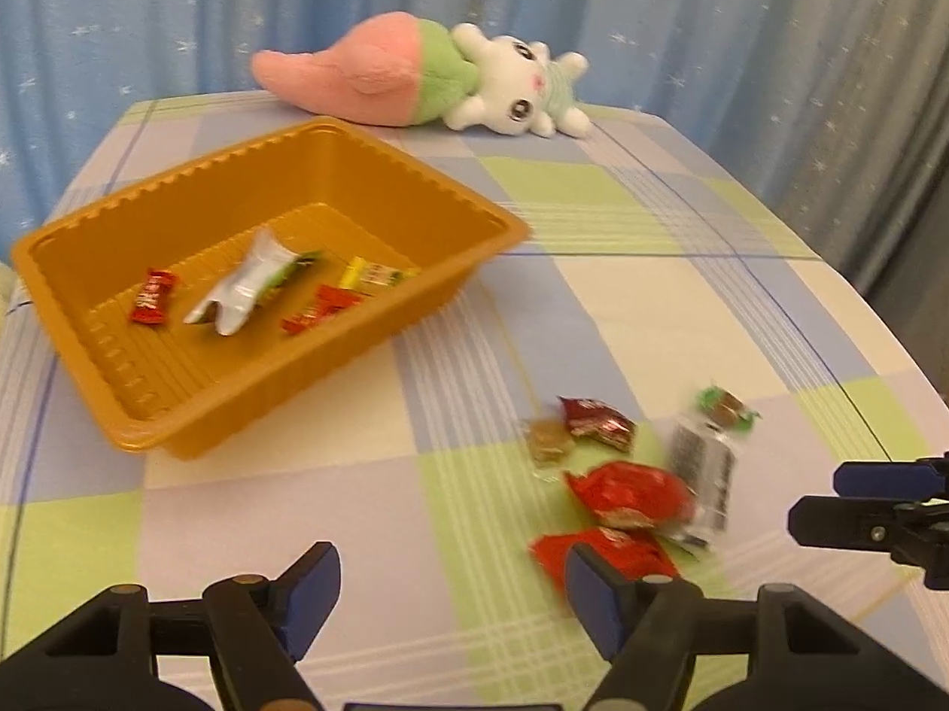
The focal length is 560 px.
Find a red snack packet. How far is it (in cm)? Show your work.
Pixel: (628, 496)
Opposite edges: (627, 461), (631, 529)
Size in pixels = √((631 - 627)² + (529 - 461)²) = 68 px
Real size ≈ 3.2 cm
Depth = focal length × real size / size in pixels = 560 × 3.2 / 68 = 26.4 cm
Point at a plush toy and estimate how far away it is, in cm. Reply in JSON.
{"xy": [399, 71], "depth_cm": 47.7}
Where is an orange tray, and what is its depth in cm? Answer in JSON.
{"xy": [332, 189], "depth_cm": 42.3}
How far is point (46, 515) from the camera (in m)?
0.23
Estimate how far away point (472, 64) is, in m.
0.53
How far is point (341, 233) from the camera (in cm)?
41.0
